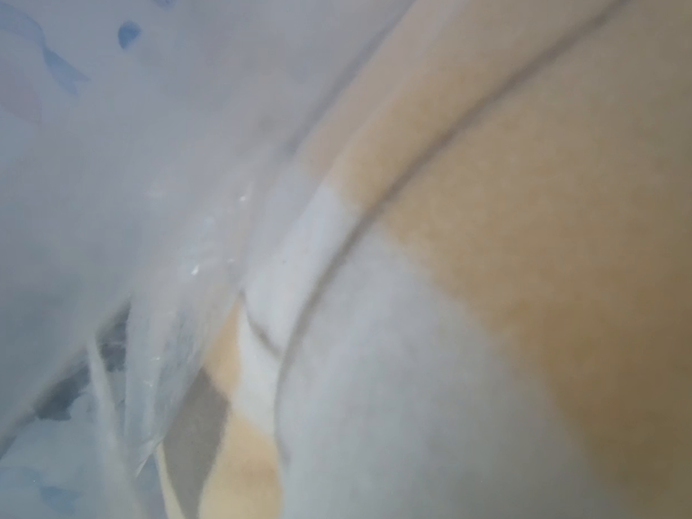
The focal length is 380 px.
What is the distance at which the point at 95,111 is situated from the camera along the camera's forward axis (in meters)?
0.586

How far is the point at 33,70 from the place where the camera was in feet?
1.883

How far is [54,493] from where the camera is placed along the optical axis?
1.961 feet

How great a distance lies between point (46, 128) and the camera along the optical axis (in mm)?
581

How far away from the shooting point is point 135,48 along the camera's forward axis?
2.057 feet

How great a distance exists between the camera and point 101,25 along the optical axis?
0.608 meters

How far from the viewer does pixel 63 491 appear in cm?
60.3

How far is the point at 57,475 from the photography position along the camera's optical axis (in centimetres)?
59.8

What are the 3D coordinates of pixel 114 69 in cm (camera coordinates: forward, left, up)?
(61.7, 33.7, 26.4)

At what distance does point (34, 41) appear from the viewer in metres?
0.573

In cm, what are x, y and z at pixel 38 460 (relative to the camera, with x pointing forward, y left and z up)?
(58.8, 41.9, -26.1)
